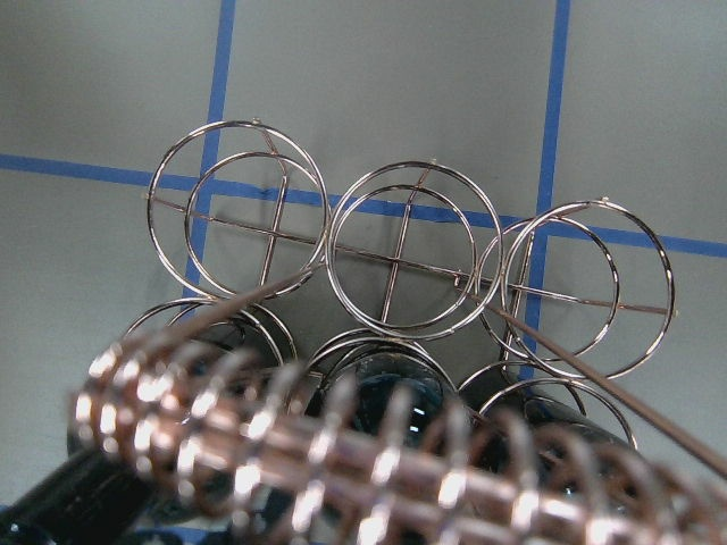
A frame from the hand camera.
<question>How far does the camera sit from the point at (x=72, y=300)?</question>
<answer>~0.358 metres</answer>
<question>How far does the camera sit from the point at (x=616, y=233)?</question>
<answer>~0.364 metres</answer>
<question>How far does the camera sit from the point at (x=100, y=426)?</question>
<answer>~0.149 metres</answer>
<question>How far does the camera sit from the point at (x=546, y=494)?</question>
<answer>~0.119 metres</answer>
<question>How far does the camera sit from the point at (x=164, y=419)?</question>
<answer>~0.155 metres</answer>
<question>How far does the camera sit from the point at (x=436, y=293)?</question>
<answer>~0.361 metres</answer>
